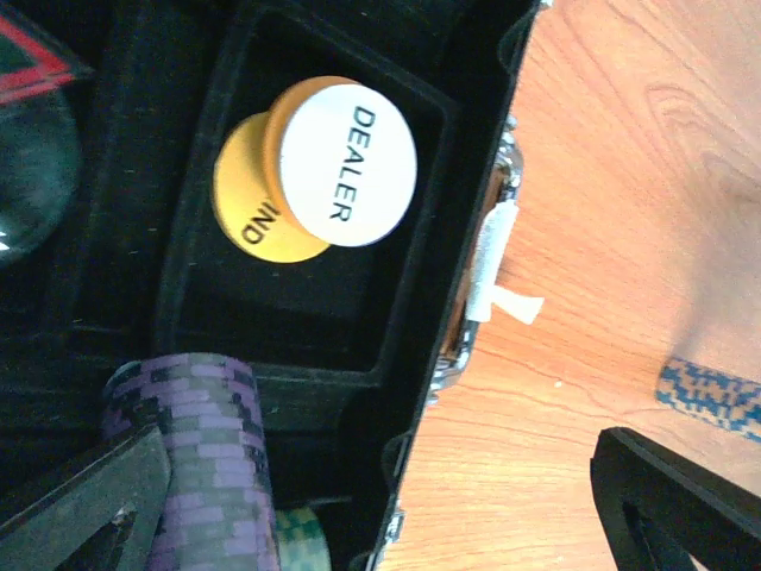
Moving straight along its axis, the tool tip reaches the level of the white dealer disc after 6.9 cm.
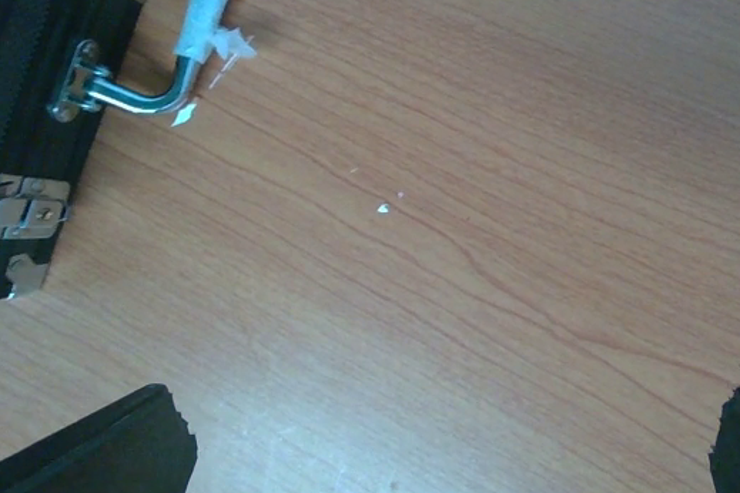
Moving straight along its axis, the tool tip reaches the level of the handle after 15.4 cm.
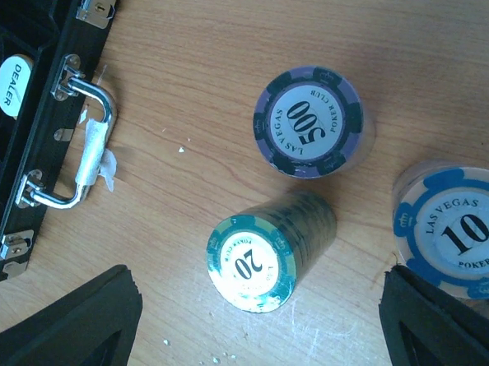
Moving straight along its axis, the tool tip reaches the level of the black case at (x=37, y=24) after 21.0 cm.
